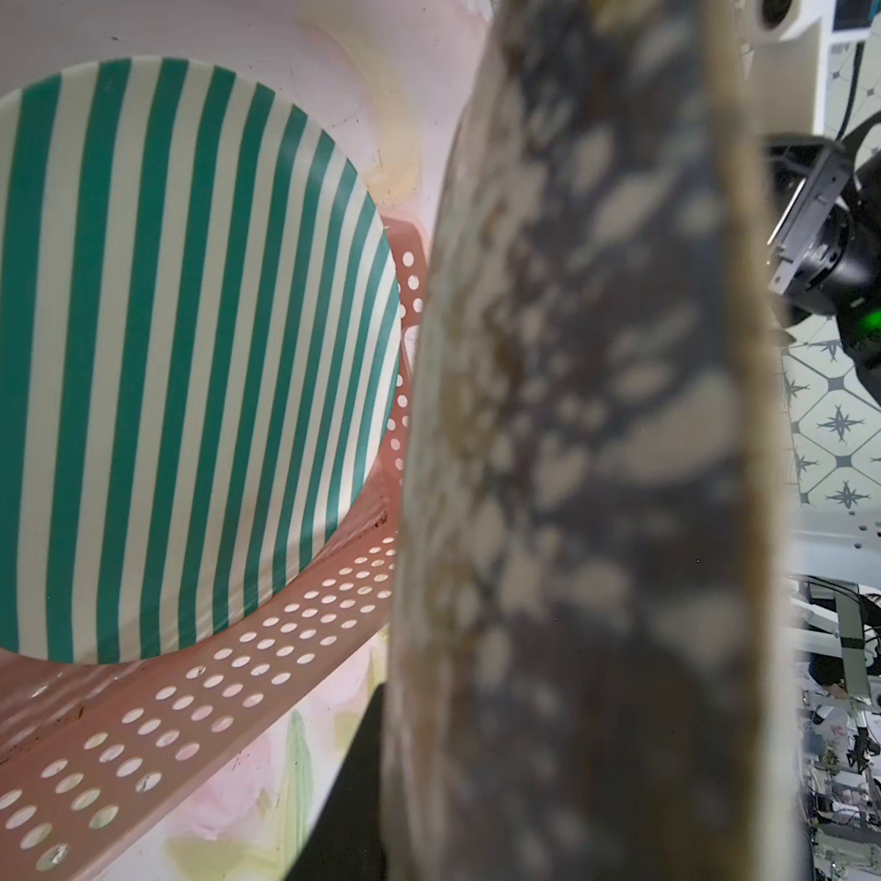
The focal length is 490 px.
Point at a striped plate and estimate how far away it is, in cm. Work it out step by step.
Pixel: (124, 328)
Endpoints: (55, 660), (186, 61)
Size in the image = √((186 - 55)² + (660 - 61)²) = 613 px
True size ≈ 22.0 cm
Distance = focal length × true size / size in the image = 490 × 22.0 / 613 = 17.6 cm
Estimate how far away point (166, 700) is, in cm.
21.7
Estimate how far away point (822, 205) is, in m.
0.248
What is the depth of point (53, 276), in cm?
16.5
